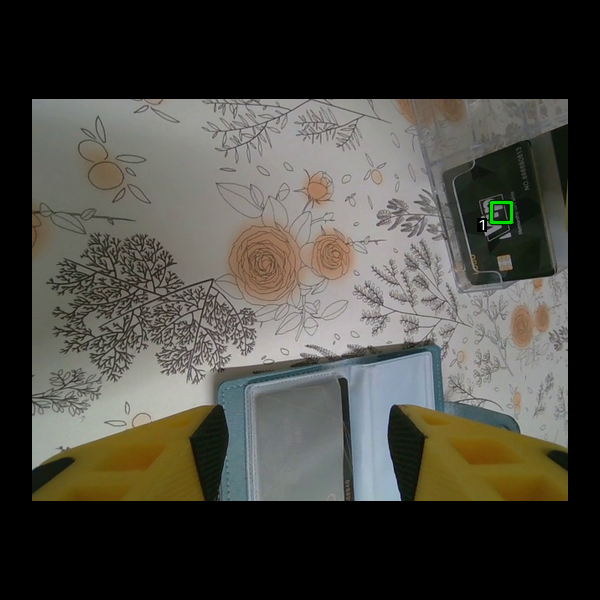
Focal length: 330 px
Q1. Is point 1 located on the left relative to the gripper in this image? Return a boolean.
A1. false

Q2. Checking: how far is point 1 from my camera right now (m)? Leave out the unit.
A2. 0.229

